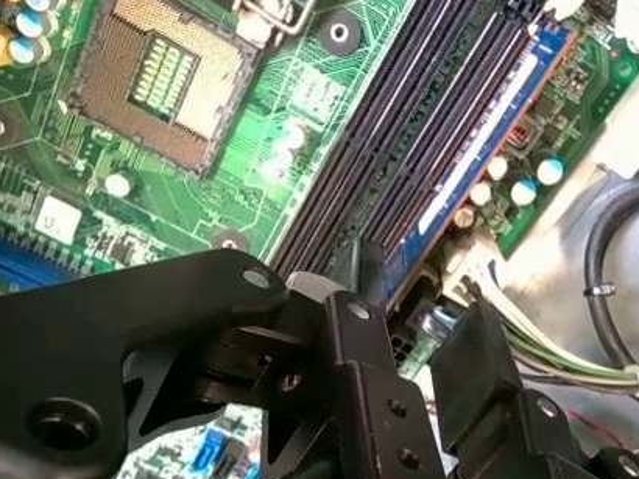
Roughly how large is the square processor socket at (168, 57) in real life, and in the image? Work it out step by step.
Actual span ~ 4.2 cm
Endpoints: (126, 137), (193, 11)
Apparent span = sqrt((193 - 126)**2 + (137 - 11)**2) = 143 px
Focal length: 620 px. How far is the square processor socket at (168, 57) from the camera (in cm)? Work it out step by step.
Distance = focal length * actual span / apparent span = 620 * 4.2 / 143 = 18.2 cm
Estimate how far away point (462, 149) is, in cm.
18.6
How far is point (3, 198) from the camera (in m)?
0.194
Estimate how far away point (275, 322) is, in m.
0.103
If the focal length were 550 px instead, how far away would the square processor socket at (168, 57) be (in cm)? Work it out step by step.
Distance = focal length * actual span / apparent span = 550 * 4.2 / 143 = 16.2 cm
